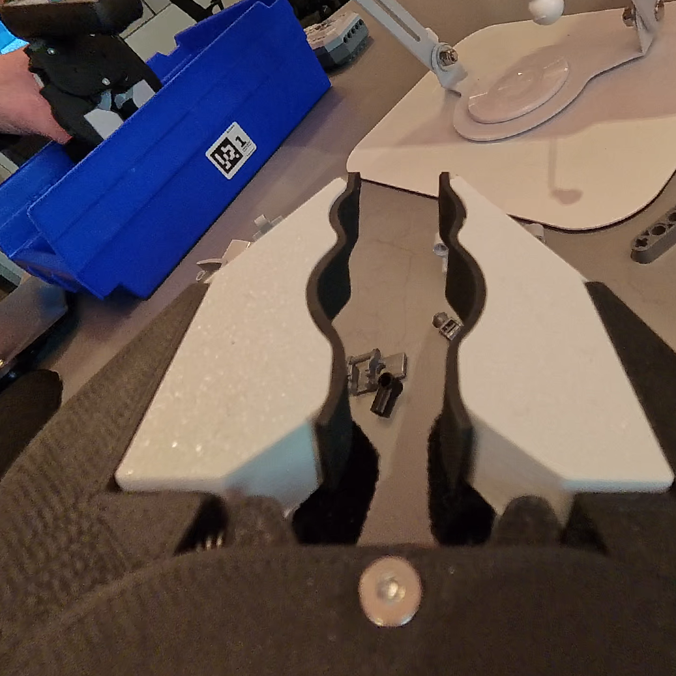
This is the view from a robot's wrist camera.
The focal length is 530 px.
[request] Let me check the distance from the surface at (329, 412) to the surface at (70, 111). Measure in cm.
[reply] The direct distance between the surface at (329, 412) and the surface at (70, 111) works out to 44.6 cm.
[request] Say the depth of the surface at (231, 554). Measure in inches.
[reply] The surface at (231, 554) sits 2.3 in from the camera.
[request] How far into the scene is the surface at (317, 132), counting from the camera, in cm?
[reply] In this image, the depth of the surface at (317, 132) is roughly 43.3 cm.
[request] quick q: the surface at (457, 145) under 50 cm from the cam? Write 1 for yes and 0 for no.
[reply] 1
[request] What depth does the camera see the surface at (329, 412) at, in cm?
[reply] The surface at (329, 412) has a depth from the camera of 7.5 cm.
